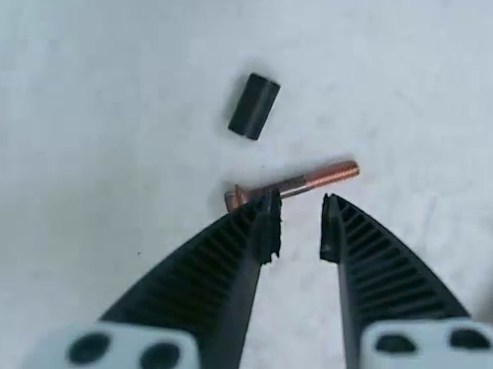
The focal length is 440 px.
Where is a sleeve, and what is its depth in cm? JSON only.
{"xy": [252, 106], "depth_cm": 23.5}
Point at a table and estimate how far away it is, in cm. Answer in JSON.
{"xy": [457, 16], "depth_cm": 25.0}
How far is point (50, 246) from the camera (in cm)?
24.9
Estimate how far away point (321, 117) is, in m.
0.249
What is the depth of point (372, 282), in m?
0.093
